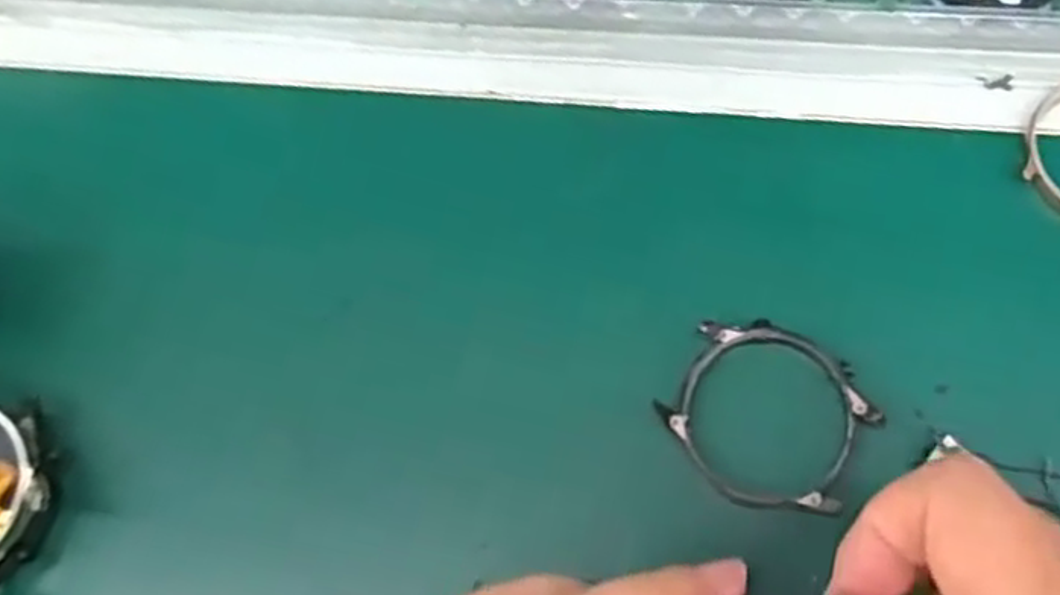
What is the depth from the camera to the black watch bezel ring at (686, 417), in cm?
26.0
